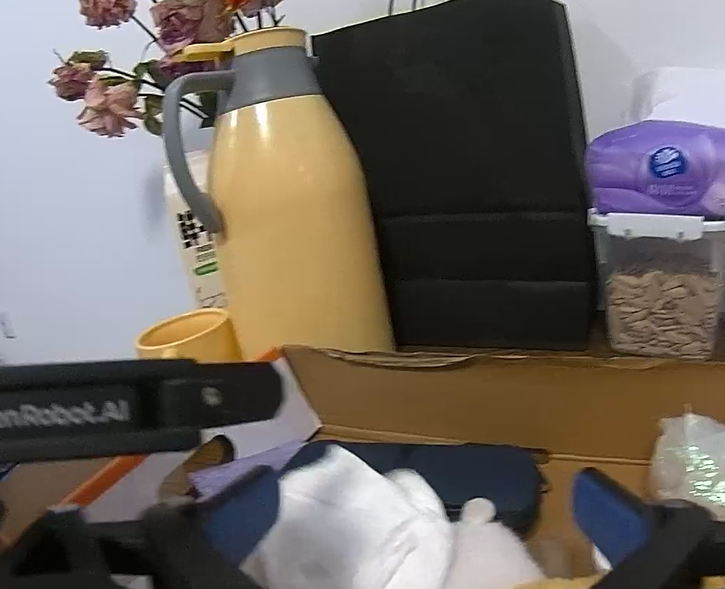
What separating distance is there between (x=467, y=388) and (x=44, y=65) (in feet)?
3.650

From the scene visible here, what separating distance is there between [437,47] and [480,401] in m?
0.313

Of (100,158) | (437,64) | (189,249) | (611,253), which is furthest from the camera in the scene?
(100,158)

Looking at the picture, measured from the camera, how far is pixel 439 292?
0.498 metres

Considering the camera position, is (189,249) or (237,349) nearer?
(237,349)

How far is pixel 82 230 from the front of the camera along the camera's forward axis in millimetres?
973

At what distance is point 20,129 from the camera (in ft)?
3.298

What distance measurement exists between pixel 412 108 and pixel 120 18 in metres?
0.374

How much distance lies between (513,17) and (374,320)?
284 mm

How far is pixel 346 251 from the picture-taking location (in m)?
0.417

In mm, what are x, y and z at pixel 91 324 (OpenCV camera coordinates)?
(-609, 52, 1060)

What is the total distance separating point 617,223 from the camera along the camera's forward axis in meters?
0.370

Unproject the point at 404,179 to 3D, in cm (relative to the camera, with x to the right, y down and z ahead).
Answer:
(3.8, -11.0, 49.0)

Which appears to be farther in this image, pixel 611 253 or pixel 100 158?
pixel 100 158

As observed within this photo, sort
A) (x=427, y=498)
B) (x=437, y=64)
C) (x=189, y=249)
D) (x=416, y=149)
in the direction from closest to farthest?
1. (x=427, y=498)
2. (x=437, y=64)
3. (x=416, y=149)
4. (x=189, y=249)

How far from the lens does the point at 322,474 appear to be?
0.747 feet

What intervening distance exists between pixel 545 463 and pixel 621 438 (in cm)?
5.0

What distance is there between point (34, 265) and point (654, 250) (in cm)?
130.4

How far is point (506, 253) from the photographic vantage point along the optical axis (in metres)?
0.453

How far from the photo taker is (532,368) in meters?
0.286

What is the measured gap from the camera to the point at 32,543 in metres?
0.069

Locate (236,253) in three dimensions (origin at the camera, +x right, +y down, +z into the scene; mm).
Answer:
(-101, -33, 409)
